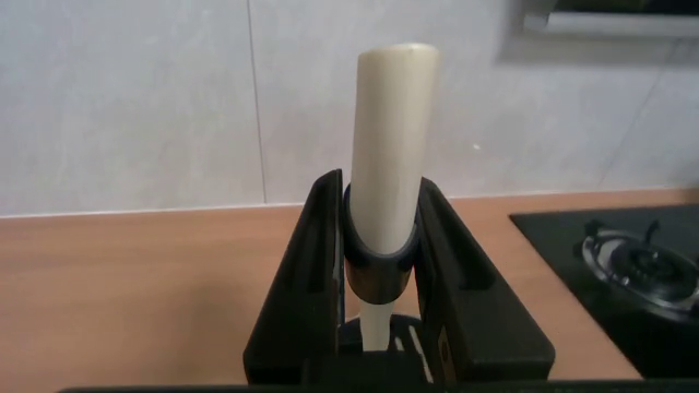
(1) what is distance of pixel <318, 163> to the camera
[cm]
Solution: 70.9cm
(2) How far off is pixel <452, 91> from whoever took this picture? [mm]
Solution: 659mm
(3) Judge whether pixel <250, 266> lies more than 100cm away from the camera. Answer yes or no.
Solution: no
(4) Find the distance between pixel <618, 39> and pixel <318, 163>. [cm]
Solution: 61.7cm
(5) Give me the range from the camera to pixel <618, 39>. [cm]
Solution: 65.2cm
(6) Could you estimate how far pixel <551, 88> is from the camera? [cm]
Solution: 69.2cm
